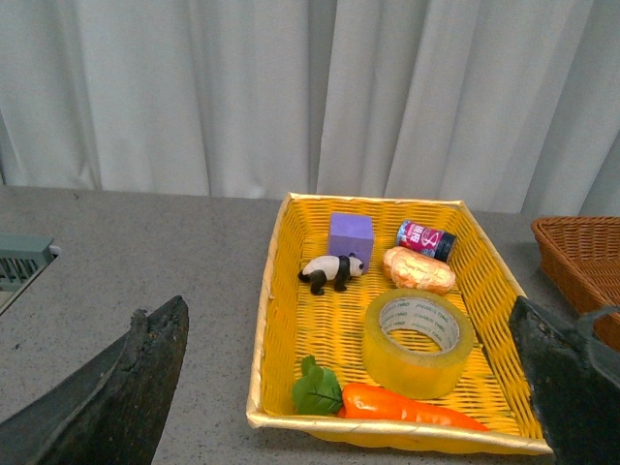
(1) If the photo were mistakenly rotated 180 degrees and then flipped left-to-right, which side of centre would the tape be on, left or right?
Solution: right
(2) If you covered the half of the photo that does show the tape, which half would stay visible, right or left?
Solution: left
